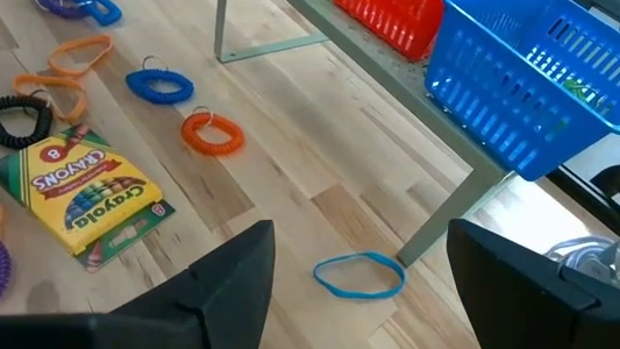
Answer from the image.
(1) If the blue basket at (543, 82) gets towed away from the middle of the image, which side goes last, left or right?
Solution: left
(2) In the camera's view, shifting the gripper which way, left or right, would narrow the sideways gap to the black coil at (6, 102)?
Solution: left
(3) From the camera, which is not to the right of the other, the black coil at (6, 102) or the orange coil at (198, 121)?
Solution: the black coil
